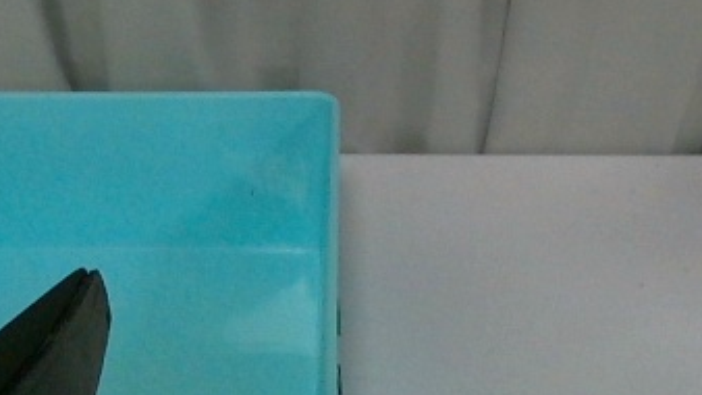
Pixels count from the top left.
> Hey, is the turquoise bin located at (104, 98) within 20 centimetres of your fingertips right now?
no
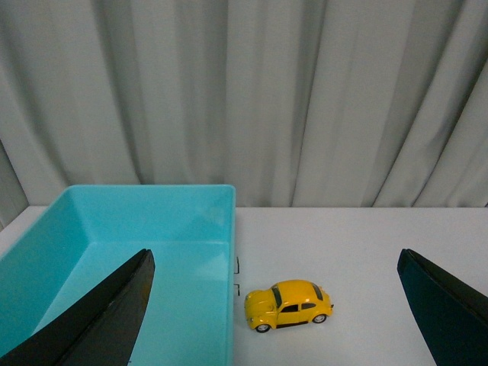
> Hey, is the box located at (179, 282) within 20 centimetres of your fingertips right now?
no
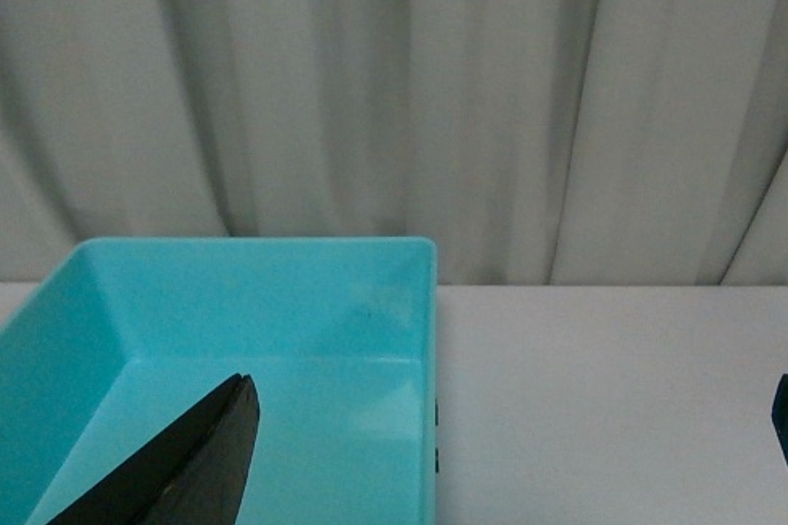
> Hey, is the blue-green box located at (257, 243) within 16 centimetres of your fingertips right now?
no
